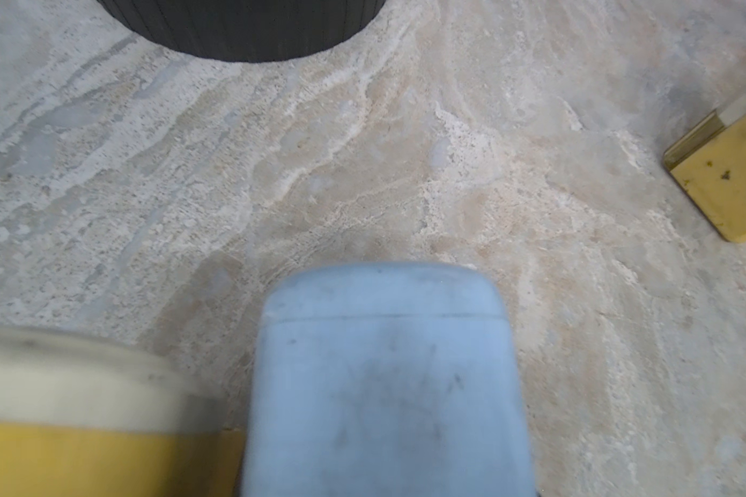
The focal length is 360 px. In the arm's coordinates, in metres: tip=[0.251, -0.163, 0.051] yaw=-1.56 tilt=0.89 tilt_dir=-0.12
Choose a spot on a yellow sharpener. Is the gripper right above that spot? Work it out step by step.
Yellow sharpener: pixel (23, 473)
Where the gripper would land: (390, 474)
Error right in the picture ≈ -0.060 m
Error up in the picture ≈ 0.004 m
Picture right, in the arm's axes = (cos(yaw), sin(yaw)) = (cos(-1.56), sin(-1.56)) = (0.011, -1.000)
Picture up, in the arm's axes = (-sin(yaw), cos(yaw)) = (1.000, 0.011)
Move = error right × picture right + error up × picture up = -0.060 × (0.011, -1.000) + 0.004 × (1.000, 0.011) = (0.003, 0.060) m
New position = tip + move = (0.251, -0.163) + (0.003, 0.060) = (0.254, -0.103) m
Length of the move = √(0.003² + 0.060²) = 0.060 m
Lined up (within 0.02 m)? 0.060 ≥ 0.02, so no
